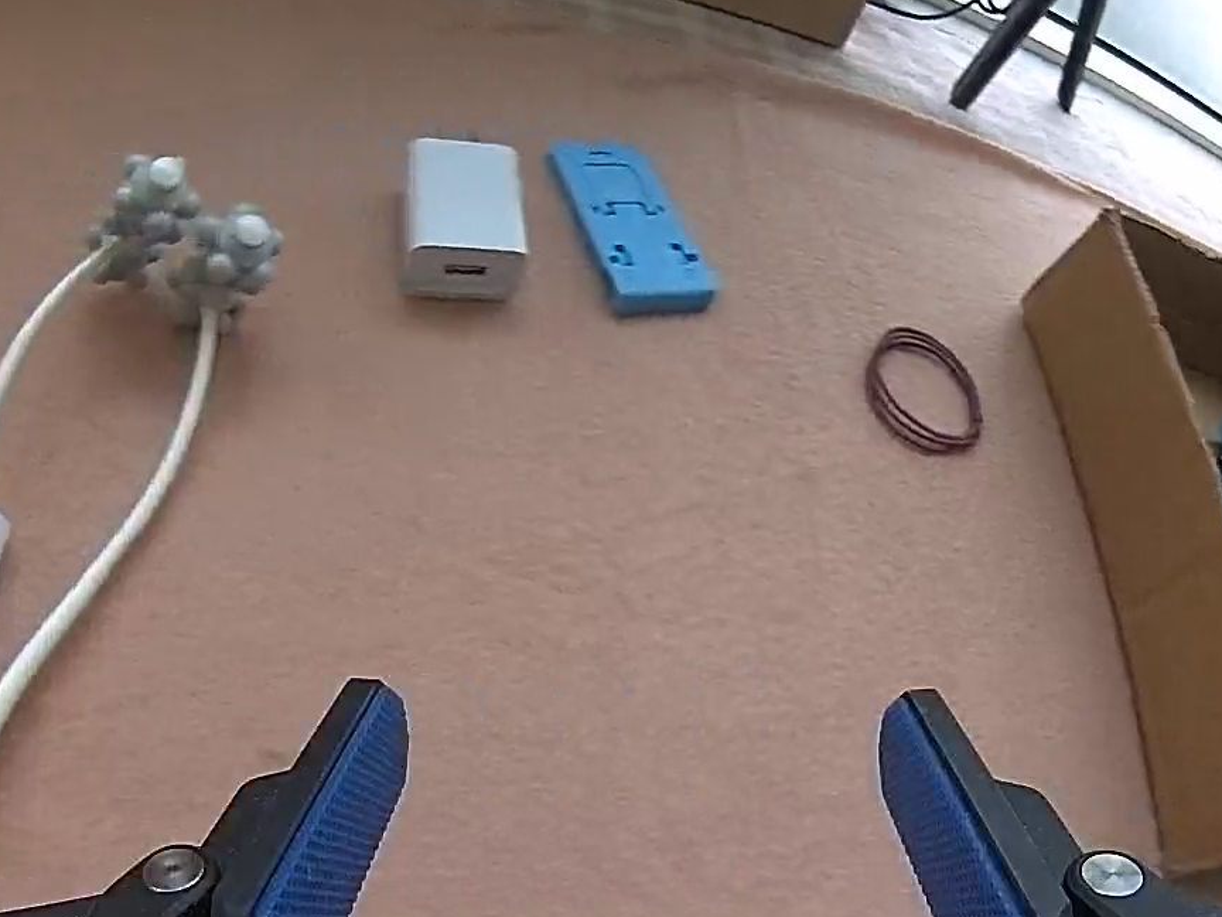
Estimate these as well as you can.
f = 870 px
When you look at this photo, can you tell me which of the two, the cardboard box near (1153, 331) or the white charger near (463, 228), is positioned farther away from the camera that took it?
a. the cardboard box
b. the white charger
a. the cardboard box
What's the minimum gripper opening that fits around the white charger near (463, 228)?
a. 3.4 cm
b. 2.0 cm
a. 3.4 cm
